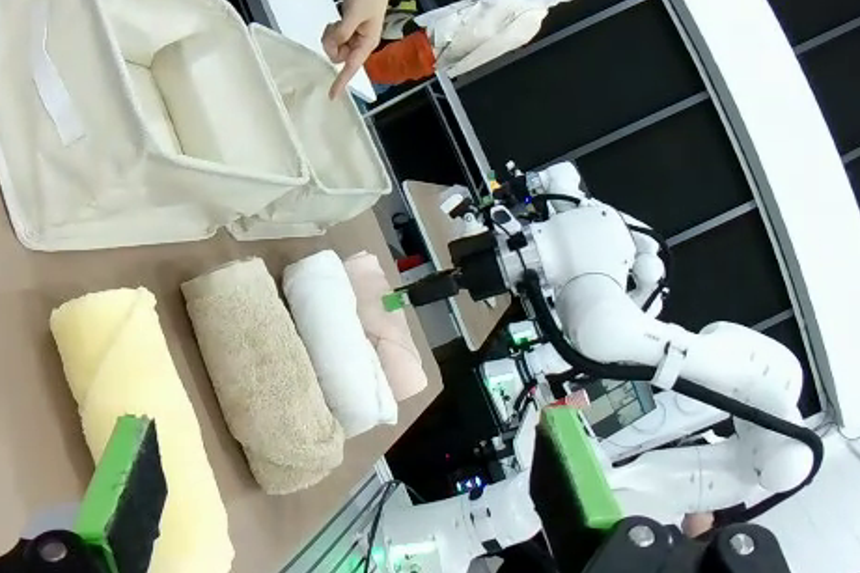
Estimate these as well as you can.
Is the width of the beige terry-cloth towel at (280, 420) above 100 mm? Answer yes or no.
No.
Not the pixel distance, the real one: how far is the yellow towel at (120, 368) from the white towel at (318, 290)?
380 mm.
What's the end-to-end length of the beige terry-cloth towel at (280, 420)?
202 mm.
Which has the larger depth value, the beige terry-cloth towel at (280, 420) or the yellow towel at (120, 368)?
The beige terry-cloth towel.
